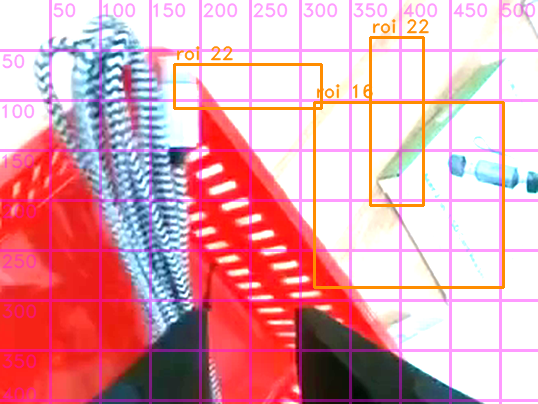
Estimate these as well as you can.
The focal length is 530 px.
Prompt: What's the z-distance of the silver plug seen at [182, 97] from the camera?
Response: Approx. 5.4 inches.

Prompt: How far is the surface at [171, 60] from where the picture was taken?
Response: Approx. 5.4 inches.

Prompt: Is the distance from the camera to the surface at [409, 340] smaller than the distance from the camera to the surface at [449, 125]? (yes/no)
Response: Yes.

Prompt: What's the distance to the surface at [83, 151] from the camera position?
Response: Approx. 4.6 inches.

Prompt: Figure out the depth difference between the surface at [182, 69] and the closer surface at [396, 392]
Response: Approx. 2.7 inches.

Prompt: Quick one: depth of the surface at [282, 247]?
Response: Approx. 6.6 inches.

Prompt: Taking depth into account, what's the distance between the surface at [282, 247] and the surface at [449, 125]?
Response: Approx. 5.9 inches.

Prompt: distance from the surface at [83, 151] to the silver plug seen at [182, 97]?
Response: Approx. 1.3 inches.

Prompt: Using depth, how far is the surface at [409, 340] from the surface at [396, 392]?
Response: Approx. 6.7 inches.

